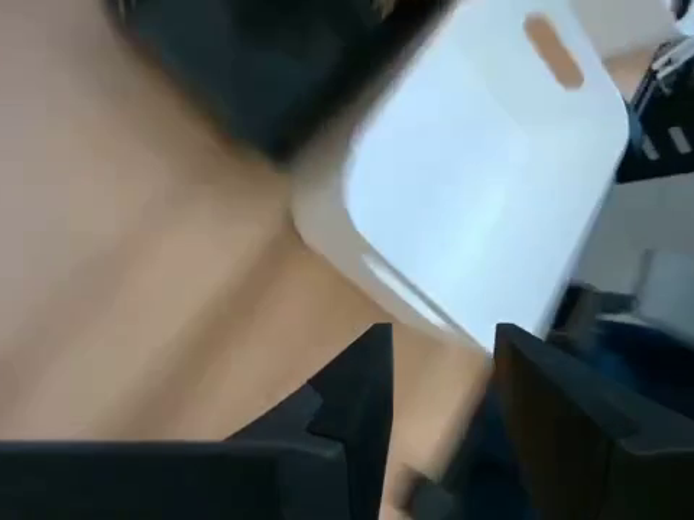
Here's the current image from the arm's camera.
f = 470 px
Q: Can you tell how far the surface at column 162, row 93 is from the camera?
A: 0.24 metres
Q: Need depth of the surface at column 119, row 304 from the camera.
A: 0.23 metres
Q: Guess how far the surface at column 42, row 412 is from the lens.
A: 0.22 metres
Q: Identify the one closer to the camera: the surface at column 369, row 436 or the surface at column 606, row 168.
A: the surface at column 369, row 436
